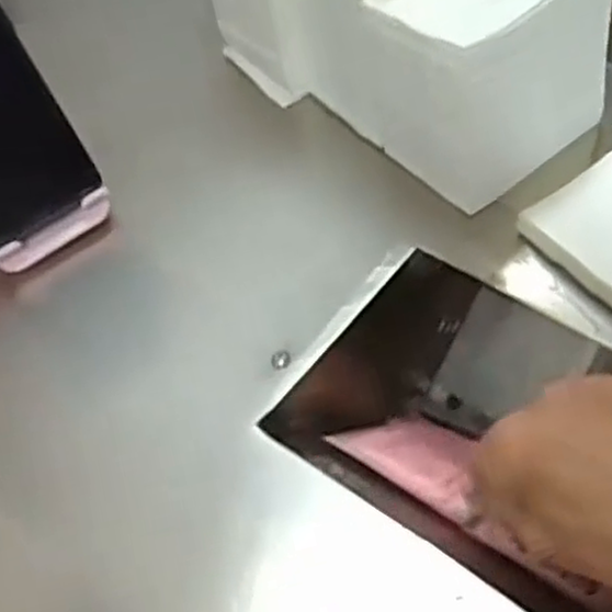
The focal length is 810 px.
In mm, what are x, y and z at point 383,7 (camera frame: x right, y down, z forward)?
(35, -132, 362)

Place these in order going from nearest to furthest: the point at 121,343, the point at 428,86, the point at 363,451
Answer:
the point at 428,86 → the point at 363,451 → the point at 121,343

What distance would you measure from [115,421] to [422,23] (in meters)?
0.289

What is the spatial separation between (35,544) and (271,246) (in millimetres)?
225

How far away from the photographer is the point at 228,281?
0.508 metres

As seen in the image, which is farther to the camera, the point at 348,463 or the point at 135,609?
the point at 135,609

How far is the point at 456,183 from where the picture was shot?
0.400m

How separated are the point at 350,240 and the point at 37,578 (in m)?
0.279

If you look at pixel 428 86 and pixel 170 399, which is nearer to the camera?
pixel 428 86

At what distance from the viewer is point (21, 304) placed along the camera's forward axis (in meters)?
0.457

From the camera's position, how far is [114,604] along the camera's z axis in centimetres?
51.9

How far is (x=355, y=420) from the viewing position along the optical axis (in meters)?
0.504

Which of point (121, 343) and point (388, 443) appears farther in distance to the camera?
point (121, 343)

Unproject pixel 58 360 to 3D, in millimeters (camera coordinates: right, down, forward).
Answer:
(-139, 31, 473)

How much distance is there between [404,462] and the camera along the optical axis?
399 millimetres

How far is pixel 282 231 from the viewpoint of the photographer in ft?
1.661

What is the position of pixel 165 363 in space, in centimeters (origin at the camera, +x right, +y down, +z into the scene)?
(-8.5, 3.6, 50.4)

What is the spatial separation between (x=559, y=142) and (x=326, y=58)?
0.132 meters

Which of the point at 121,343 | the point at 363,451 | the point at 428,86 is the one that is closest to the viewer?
the point at 428,86

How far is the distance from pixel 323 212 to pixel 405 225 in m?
0.051

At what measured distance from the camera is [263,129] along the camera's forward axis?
49.3 centimetres

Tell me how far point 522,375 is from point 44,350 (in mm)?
291

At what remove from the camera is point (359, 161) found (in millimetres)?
494
